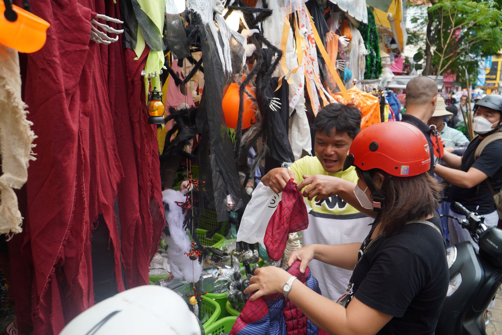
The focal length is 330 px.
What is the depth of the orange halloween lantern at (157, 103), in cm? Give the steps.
Edges: (155, 87), (156, 124)
True size ≈ 17.6 cm
Apparent size = √((156 - 155)² + (124 - 87)²) = 37 px
Depth = focal length × true size / apparent size = 330 × 17.6 / 37 = 157.0 cm
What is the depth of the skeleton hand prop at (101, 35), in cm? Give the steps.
Edges: (91, 30), (123, 30)
True size ≈ 12.3 cm
Apparent size = 123 - 91 = 32 px
Depth = focal length × true size / apparent size = 330 × 12.3 / 32 = 126.8 cm
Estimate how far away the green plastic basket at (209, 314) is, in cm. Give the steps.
Edges: (207, 297), (204, 328)
True size ≈ 26.1 cm
Apparent size = √((207 - 204)² + (328 - 297)²) = 31 px
Depth = focal length × true size / apparent size = 330 × 26.1 / 31 = 277.8 cm
